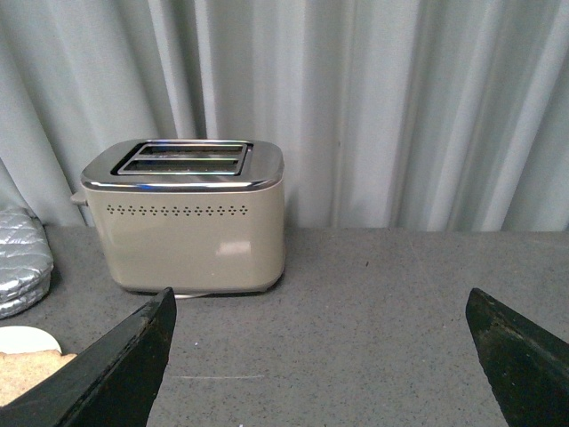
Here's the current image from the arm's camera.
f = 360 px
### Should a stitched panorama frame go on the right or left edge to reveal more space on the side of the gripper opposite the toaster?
right

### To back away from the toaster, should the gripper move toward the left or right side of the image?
right

